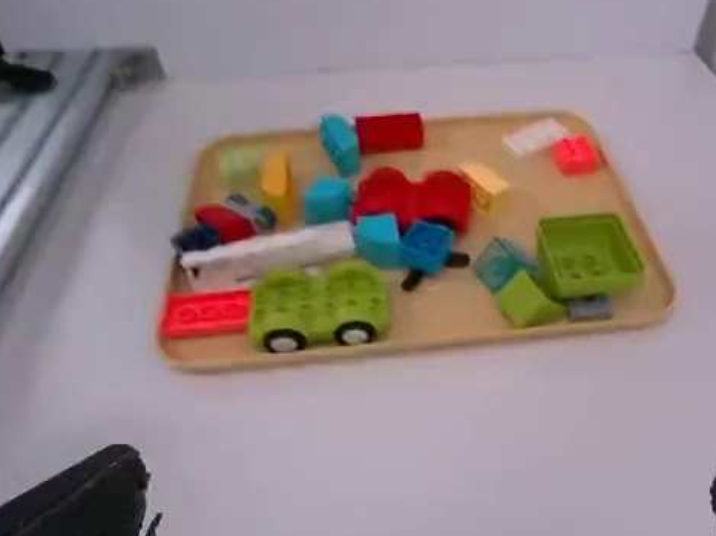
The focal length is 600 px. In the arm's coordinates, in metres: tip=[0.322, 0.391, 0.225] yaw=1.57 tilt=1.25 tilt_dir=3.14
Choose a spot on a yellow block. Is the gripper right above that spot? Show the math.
Yellow block: pixel (486, 183)
Going straight down, the gripper lands: below the picture
Gap right in the picture ≈ 0.046 m
Gap up in the picture ≈ 0.356 m
Picture right, in the arm's axes = (cos(yaw), sin(yaw)) = (cos(1.57), sin(1.57)) = (0.001, 1.000)
Picture up, in the arm's axes = (-sin(yaw), cos(yaw)) = (-1.000, 0.001)
Move = gap right * picture right + gap up * picture up = 0.046 * (0.001, 1.000) + 0.356 * (-1.000, 0.001) = (-0.356, 0.046) m
Goal = tip + move = (0.322, 0.391) + (-0.356, 0.046) = (-0.034, 0.437) m
Length of the move = sqrt((-0.356)^2 + 0.046^2) = 0.359 m
Lined up (within 0.02 m)? 0.359 >= 0.02, so no
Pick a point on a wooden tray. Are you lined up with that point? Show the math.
Wooden tray: pixel (453, 310)
Going straight down, the gripper lands: below the picture
Gap right in the picture ≈ 0.016 m
Gap up in the picture ≈ 0.248 m
Picture right, in the arm's axes = (cos(yaw), sin(yaw)) = (cos(1.57), sin(1.57)) = (0.001, 1.000)
Picture up, in the arm's axes = (-sin(yaw), cos(yaw)) = (-1.000, 0.001)
Move = gap right * picture right + gap up * picture up = 0.016 * (0.001, 1.000) + 0.248 * (-1.000, 0.001) = (-0.248, 0.016) m
Goal = tip + move = (0.322, 0.391) + (-0.248, 0.016) = (0.074, 0.407) m
Length of the move = sqrt((-0.248)^2 + 0.016^2) = 0.249 m
Lined up (within 0.02 m)? 0.249 >= 0.02, so no
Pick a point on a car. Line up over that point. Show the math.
Car: pixel (338, 305)
Going straight down, the gripper lands: below the picture
Gap right in the picture ≈ -0.065 m
Gap up in the picture ≈ 0.233 m
Picture right, in the arm's axes = (cos(yaw), sin(yaw)) = (cos(1.57), sin(1.57)) = (0.001, 1.000)
Picture up, in the arm's axes = (-sin(yaw), cos(yaw)) = (-1.000, 0.001)
Move = gap right * picture right + gap up * picture up = -0.065 * (0.001, 1.000) + 0.233 * (-1.000, 0.001) = (-0.233, -0.065) m
Goal = tip + move = (0.322, 0.391) + (-0.233, -0.065) = (0.089, 0.326) m
Length of the move = sqrt((-0.233)^2 + (-0.065)^2) = 0.242 m
Already lined up (within 0.02 m)? 0.242 >= 0.02, so no
